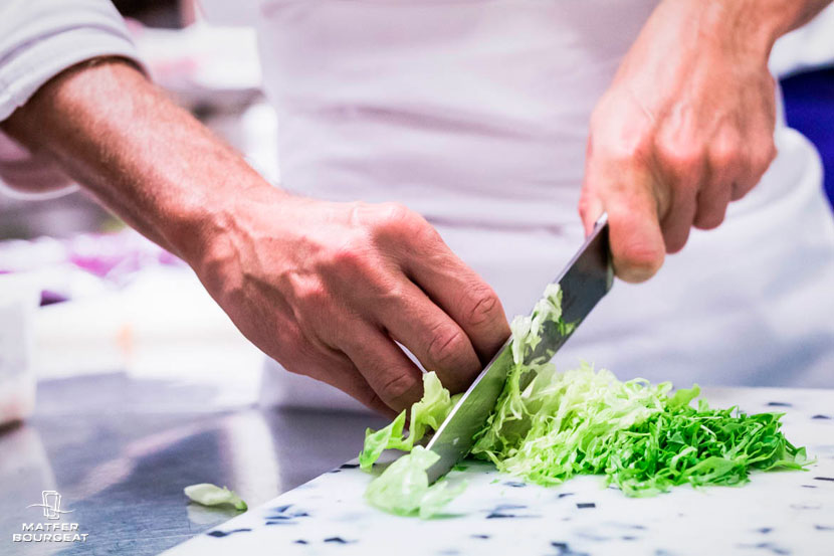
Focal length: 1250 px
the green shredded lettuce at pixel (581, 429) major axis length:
24.2 centimetres
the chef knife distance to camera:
70.9 centimetres
